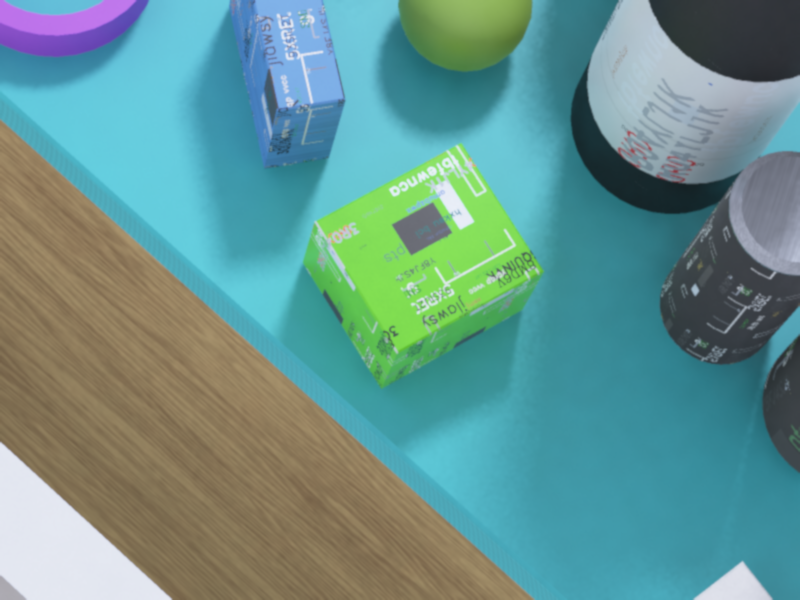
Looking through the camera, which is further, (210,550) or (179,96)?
(210,550)

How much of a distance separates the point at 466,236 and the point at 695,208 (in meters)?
0.129

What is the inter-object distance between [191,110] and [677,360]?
0.244 metres

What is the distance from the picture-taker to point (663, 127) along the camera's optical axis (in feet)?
3.638

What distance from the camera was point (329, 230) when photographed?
43.75 inches

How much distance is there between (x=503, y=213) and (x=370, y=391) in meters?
0.099

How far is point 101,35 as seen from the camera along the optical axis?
1171 millimetres

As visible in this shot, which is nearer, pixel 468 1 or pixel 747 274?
pixel 747 274

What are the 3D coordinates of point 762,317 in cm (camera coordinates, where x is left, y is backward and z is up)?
(-15.2, -110.4, -0.7)

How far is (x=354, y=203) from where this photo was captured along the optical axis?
111.6cm

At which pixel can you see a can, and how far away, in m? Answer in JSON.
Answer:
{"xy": [739, 267], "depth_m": 1.067}

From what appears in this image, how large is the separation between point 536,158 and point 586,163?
0.023m

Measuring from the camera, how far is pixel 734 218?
105.4 centimetres

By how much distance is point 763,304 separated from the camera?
3.569 feet

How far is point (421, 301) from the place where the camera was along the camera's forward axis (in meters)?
1.107

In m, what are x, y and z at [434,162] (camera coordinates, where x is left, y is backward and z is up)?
(-0.015, -1.127, 0.059)

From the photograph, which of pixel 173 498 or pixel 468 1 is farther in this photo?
pixel 173 498

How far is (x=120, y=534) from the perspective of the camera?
202.5 cm
